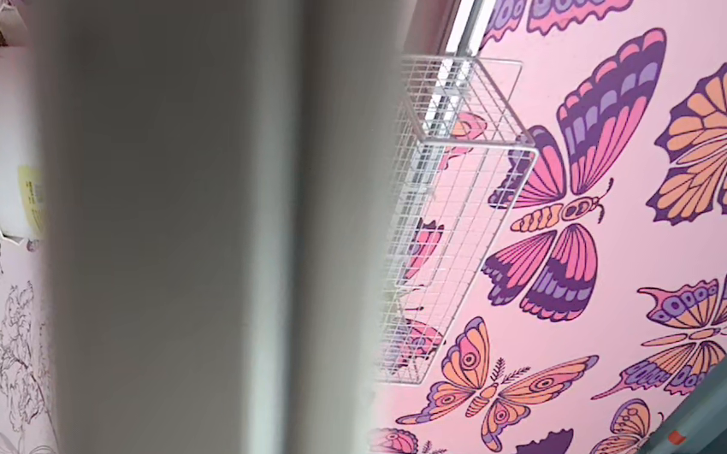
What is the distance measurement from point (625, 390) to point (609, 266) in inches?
9.73

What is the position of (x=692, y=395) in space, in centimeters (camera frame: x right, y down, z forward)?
(46.4, 24.5, 100.2)

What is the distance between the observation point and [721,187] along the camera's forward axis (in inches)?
30.94

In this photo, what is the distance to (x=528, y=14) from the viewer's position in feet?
2.017

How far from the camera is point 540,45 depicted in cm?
63.6

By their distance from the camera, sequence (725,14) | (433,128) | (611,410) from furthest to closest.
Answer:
(611,410), (725,14), (433,128)

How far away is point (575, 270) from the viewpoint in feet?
2.674

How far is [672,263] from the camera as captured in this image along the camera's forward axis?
83.9cm

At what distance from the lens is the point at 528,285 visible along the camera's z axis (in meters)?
0.813

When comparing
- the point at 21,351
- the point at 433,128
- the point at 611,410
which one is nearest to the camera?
the point at 21,351

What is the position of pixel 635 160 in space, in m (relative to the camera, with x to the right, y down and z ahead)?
(0.269, -0.057, 0.738)

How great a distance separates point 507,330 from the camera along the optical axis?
0.852 m

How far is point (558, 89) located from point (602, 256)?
234 millimetres

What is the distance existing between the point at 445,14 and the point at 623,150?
0.262m

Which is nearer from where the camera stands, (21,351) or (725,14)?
(21,351)

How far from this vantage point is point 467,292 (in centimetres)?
80.1

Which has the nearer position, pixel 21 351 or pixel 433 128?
pixel 21 351

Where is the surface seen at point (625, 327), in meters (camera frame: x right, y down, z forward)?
(0.331, 0.135, 0.892)

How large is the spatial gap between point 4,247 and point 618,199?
65.7 cm

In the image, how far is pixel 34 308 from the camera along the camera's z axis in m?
0.506

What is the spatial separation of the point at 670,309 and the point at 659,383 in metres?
0.145

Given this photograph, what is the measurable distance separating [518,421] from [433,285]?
33.0 cm
